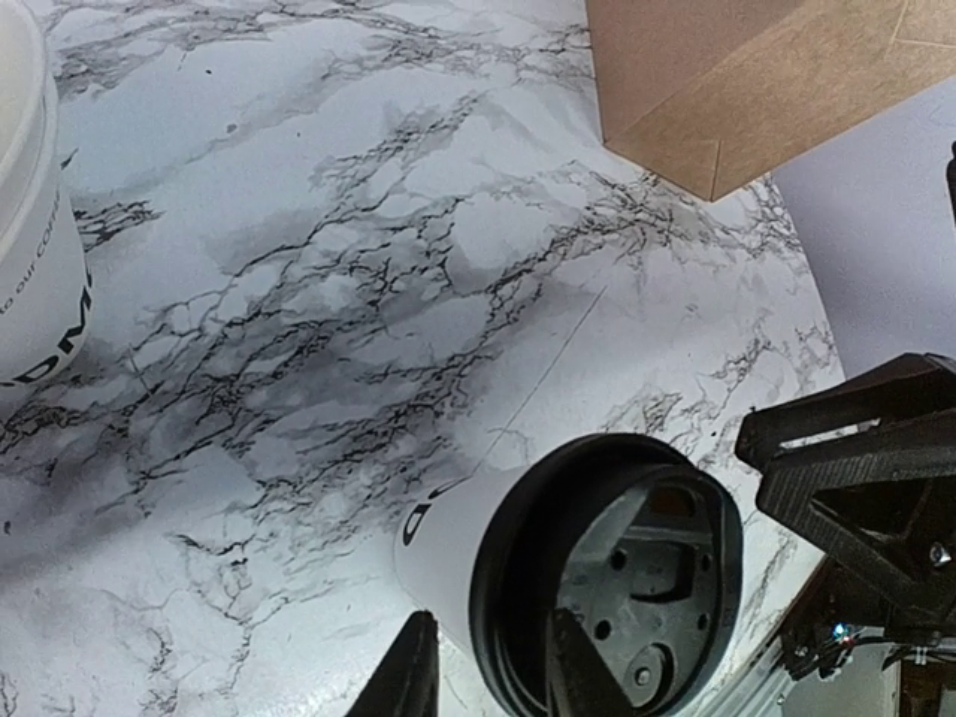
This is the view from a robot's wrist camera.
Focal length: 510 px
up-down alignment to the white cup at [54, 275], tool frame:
Up 3 inches.
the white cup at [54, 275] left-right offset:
Left 5 inches.
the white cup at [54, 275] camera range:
4 inches.
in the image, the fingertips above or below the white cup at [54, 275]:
Below.
